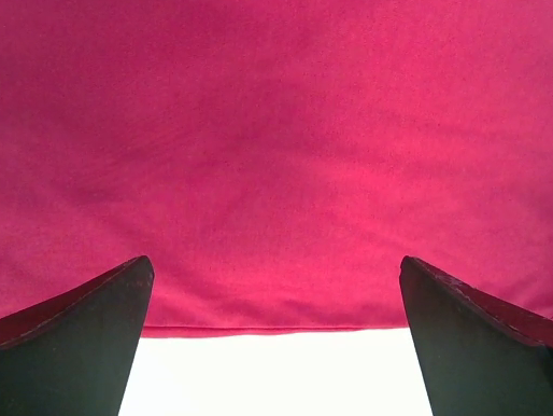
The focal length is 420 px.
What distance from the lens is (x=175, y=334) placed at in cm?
20.8

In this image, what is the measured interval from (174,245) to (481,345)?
0.135 meters

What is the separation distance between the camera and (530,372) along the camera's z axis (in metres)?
0.071

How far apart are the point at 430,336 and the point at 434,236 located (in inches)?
4.59

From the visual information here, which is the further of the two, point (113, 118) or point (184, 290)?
point (184, 290)

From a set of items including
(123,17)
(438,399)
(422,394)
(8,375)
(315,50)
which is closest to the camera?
(8,375)

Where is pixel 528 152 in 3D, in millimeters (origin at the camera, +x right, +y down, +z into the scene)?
(131, -29, 218)

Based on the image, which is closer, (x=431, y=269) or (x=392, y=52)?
(x=431, y=269)

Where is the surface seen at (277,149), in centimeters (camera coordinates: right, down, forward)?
(0.0, -2.5, 18.2)

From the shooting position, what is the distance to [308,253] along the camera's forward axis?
210 millimetres

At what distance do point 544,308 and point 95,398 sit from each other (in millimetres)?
284

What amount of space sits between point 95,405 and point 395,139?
15.7 centimetres

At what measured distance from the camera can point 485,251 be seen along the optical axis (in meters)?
0.241

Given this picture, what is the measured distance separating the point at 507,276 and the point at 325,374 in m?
0.126

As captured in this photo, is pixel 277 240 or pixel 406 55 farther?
pixel 277 240

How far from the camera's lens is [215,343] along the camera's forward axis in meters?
0.220

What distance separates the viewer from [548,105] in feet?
0.680

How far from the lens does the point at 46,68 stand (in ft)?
0.482

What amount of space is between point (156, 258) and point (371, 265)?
11.0 centimetres

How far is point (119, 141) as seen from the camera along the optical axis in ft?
0.538

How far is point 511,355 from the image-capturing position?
77 millimetres

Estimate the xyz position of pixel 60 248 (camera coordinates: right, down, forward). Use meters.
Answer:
(-0.090, 0.017, 0.176)

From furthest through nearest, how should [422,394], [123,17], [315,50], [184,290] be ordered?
1. [422,394]
2. [184,290]
3. [315,50]
4. [123,17]
